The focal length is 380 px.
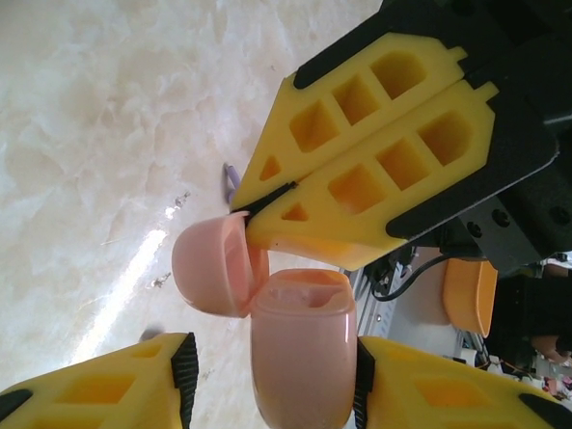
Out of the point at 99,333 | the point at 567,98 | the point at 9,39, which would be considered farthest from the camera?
the point at 99,333

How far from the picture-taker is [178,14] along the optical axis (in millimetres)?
246

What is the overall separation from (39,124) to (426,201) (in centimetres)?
18.3

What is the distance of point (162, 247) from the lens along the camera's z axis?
0.237m

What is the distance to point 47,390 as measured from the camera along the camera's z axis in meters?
0.064

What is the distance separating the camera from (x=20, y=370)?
172 millimetres

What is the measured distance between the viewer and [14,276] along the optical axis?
0.560ft

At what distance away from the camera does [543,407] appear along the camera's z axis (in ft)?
0.199

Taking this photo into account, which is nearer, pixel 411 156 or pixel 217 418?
pixel 411 156

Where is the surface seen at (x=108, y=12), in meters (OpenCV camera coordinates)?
(-0.099, -0.114, 0.207)

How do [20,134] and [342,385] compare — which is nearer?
[342,385]

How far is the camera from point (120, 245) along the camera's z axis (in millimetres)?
213

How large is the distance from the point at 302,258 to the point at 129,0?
246mm

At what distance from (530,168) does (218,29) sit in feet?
0.826

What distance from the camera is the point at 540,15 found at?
3.46 inches

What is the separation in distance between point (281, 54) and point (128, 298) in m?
0.241

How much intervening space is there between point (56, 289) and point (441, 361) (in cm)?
18.4

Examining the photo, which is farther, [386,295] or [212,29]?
[386,295]

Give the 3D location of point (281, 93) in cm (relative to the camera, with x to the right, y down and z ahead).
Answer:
(-0.1, -3.1, 9.6)

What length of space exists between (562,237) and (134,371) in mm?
120

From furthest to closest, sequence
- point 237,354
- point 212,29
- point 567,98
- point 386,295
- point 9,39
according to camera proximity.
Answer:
point 386,295, point 237,354, point 212,29, point 9,39, point 567,98

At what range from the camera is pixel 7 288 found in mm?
168

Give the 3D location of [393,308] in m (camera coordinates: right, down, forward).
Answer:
(0.152, 0.133, 0.545)
